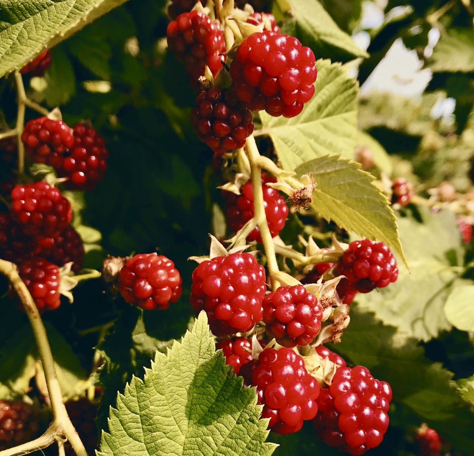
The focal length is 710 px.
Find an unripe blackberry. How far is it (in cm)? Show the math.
Position in the image: (274, 74)
Opposite edges: (239, 46), (309, 100)
Size in pixels = sqrt((309 - 239)^2 + (100 - 46)^2) = 88 px
Real size ≈ 1.9 cm
Distance from the camera = focal length * real size / size in pixels = 710 * 1.9 / 88 = 15.3 cm
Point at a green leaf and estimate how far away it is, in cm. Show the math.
Position in the image: (422, 277)
Opposite edges: (403, 330), (442, 211)
Size in pixels = sqrt((442 - 403)^2 + (330 - 211)^2) = 125 px
Real size ≈ 4.4 cm
Distance from the camera = focal length * real size / size in pixels = 710 * 4.4 / 125 = 25.0 cm
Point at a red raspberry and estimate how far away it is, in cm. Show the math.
Position in the image: (353, 410)
Opposite edges: (345, 451), (363, 367)
Size in pixels = sqrt((363 - 345)^2 + (451 - 367)^2) = 86 px
Real size ≈ 2.0 cm
Distance from the camera = focal length * real size / size in pixels = 710 * 2.0 / 86 = 16.5 cm
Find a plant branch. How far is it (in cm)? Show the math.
Position in the image: (260, 208)
Opposite edges: (249, 136), (275, 288)
Size in pixels = sqrt((275 - 249)^2 + (288 - 136)^2) = 154 px
Real size ≈ 3.7 cm
Distance from the camera = focal length * real size / size in pixels = 710 * 3.7 / 154 = 17.1 cm
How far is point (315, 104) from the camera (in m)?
0.21
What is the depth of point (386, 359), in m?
0.21
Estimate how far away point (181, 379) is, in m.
0.16
